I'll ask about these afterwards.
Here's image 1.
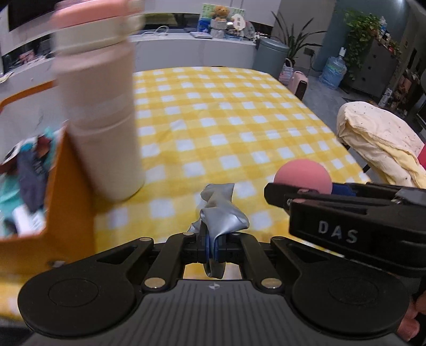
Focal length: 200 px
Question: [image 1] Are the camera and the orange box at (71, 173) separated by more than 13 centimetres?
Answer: yes

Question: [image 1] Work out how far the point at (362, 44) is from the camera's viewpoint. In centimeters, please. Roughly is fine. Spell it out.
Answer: one hundred fifty-four centimetres

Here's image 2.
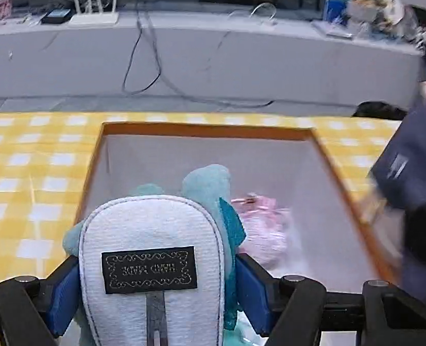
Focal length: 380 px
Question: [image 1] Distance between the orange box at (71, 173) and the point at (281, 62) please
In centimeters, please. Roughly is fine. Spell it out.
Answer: one hundred sixty-two centimetres

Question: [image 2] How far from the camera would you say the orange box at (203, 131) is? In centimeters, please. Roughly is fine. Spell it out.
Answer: thirty-eight centimetres

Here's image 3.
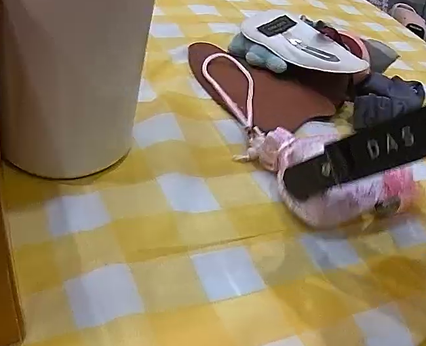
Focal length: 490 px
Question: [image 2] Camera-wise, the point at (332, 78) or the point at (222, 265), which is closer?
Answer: the point at (222, 265)

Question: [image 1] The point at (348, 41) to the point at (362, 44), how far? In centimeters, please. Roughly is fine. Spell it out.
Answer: twenty-one centimetres

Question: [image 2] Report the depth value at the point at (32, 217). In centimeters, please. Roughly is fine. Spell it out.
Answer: forty-one centimetres

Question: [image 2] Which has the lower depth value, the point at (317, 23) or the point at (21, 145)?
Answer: the point at (21, 145)

